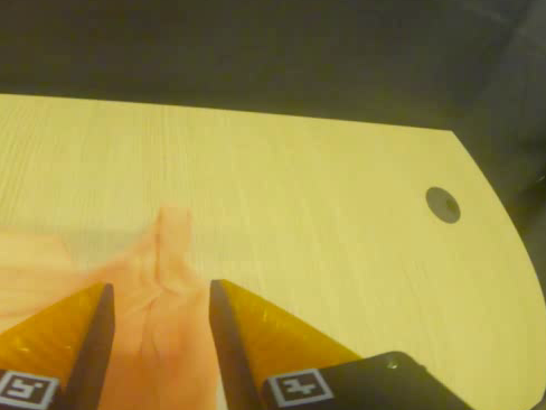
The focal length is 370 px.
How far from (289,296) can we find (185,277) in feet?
0.249

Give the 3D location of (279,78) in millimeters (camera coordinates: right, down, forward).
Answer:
(11, -146, 353)

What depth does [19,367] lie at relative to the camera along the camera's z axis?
0.072 metres

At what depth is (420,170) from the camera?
1.331 ft

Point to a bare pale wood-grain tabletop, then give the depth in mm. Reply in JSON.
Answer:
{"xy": [116, 173], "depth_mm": 255}

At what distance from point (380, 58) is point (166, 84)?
0.244 metres

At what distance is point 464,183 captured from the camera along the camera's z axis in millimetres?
430

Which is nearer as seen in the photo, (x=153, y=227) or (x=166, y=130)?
(x=153, y=227)

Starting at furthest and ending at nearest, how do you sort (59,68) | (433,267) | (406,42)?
(406,42), (433,267), (59,68)

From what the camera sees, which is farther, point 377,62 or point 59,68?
point 377,62

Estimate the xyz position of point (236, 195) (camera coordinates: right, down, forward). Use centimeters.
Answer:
(-2.9, -0.9, 28.8)

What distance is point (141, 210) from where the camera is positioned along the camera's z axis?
246 millimetres

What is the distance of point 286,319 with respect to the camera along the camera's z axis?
0.130m

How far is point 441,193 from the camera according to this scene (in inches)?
15.54

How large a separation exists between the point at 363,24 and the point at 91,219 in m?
0.331

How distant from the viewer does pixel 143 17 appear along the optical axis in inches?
10.02

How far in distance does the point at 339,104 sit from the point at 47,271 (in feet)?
1.176

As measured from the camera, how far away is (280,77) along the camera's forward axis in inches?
13.88
